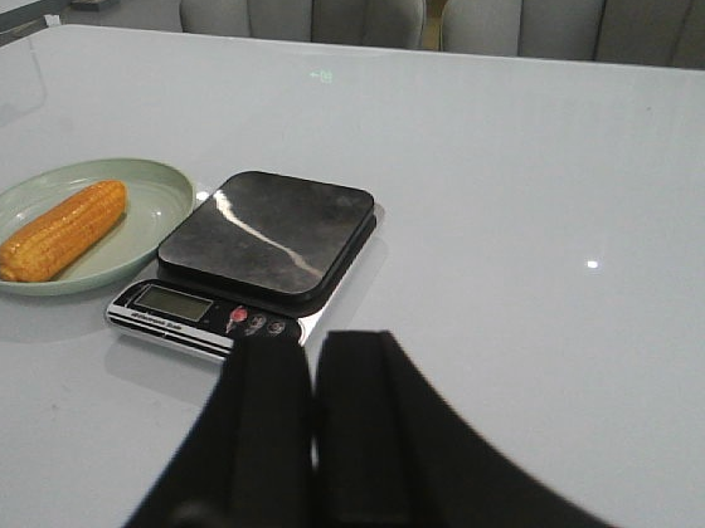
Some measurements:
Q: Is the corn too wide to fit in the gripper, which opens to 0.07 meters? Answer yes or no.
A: No.
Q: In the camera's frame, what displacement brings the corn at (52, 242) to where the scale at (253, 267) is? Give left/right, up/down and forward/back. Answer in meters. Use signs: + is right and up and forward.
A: (+0.161, -0.016, -0.046)
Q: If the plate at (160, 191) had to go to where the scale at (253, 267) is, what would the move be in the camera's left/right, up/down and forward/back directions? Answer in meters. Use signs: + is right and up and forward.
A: (+0.100, -0.059, -0.151)
